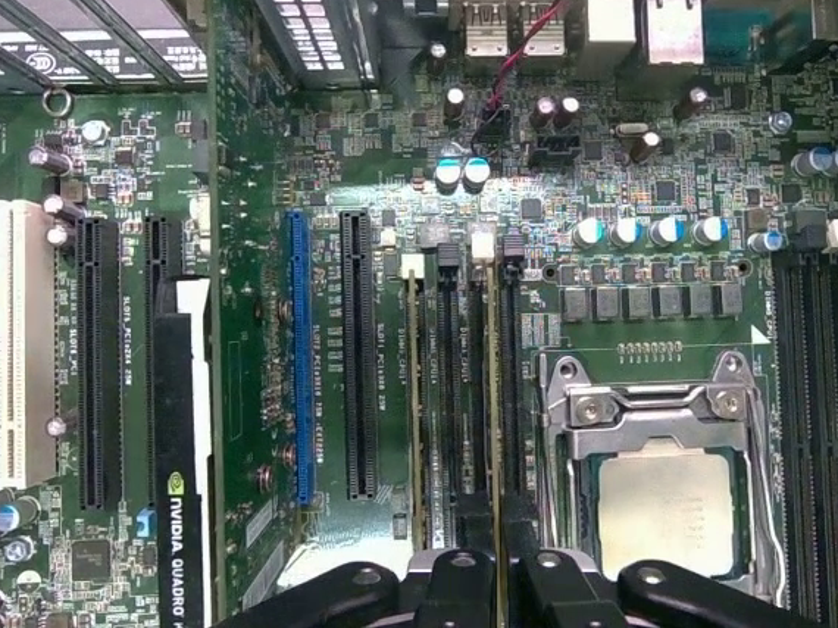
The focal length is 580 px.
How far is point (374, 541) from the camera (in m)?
0.186
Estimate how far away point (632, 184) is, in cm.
19.5
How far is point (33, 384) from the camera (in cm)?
17.2
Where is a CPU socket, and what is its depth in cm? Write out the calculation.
Position in the image: (666, 502)
Edge pixels: (538, 477), (769, 477)
Apparent span = 769 - 538 = 231 px
Actual span ≈ 7.6 cm
Depth = focal length · actual span / apparent span = 580 · 7.6 / 231 = 19.1 cm
